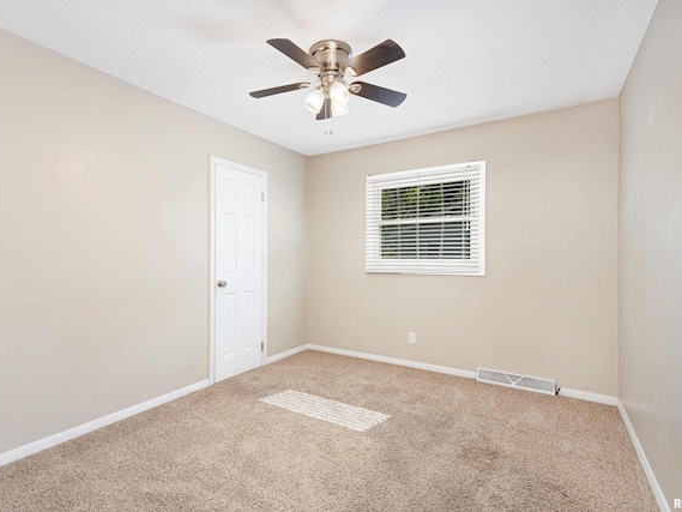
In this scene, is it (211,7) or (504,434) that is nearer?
(211,7)

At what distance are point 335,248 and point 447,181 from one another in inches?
63.4

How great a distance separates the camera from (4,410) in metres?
2.14

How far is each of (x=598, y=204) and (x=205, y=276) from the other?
11.9 feet

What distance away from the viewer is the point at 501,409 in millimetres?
3050

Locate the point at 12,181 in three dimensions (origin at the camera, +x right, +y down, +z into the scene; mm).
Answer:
(-2030, -459, 2176)

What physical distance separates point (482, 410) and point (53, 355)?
321cm

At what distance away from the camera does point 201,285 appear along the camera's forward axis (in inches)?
136

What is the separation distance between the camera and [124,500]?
1839 mm

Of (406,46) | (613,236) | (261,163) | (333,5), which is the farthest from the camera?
(261,163)

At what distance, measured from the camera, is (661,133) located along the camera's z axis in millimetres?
1933

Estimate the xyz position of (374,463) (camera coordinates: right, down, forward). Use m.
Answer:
(0.20, 1.27, 2.23)

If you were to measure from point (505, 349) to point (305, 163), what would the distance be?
3.29 meters

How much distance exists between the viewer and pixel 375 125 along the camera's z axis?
378cm

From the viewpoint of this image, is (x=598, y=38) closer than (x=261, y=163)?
Yes

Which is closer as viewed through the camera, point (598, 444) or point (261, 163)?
point (598, 444)

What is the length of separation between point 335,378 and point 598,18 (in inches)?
136

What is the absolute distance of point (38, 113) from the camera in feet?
7.54

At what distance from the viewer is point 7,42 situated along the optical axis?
2162 mm

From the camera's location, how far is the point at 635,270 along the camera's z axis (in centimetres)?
248

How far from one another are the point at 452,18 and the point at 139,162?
2.49 meters

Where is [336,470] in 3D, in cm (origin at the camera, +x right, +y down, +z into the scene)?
(-3, 127, 215)

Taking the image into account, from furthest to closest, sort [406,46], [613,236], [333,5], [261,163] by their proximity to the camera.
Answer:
[261,163] > [613,236] > [406,46] > [333,5]
